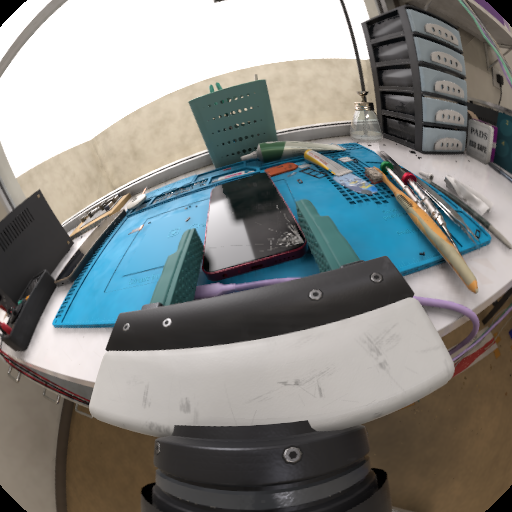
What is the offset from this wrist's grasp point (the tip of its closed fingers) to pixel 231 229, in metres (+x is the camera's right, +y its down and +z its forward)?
(-0.014, 0.001, 0.016)

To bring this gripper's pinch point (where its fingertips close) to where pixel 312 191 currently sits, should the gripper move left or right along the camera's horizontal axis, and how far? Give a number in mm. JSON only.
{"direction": "right", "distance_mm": 65}

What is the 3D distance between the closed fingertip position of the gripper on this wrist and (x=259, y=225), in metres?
0.014

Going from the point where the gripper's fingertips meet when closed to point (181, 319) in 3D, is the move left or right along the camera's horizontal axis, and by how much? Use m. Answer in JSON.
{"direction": "left", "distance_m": 0.019}

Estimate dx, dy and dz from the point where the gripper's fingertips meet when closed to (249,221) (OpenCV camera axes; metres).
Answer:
(0.001, -0.006, 0.018)

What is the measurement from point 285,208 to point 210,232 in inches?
2.63

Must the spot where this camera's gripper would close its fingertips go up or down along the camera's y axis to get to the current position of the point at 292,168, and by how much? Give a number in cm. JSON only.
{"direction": "up", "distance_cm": 9.4}

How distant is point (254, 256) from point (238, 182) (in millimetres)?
145

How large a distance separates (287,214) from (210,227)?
0.068m

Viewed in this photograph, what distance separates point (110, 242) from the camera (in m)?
0.251

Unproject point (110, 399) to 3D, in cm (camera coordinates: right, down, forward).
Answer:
(-4.6, 4.5, 4.2)

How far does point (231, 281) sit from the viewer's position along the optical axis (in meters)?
0.136

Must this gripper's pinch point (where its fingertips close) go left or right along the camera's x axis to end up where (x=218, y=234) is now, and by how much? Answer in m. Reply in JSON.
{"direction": "left", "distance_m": 0.024}

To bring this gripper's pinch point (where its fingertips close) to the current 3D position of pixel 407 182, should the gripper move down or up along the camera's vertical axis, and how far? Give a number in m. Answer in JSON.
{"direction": "up", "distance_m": 0.053}

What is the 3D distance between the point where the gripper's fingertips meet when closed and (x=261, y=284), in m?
0.050

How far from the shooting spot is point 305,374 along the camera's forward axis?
41 millimetres

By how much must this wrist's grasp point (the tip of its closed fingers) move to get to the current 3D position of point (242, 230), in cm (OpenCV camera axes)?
(-0.4, 0.3, 1.1)

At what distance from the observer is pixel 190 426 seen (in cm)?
3.3

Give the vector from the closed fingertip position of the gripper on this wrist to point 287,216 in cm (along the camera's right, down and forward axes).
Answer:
(3.1, -0.9, 1.0)

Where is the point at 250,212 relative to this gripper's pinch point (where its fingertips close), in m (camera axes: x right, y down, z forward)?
(0.002, -0.016, 0.029)
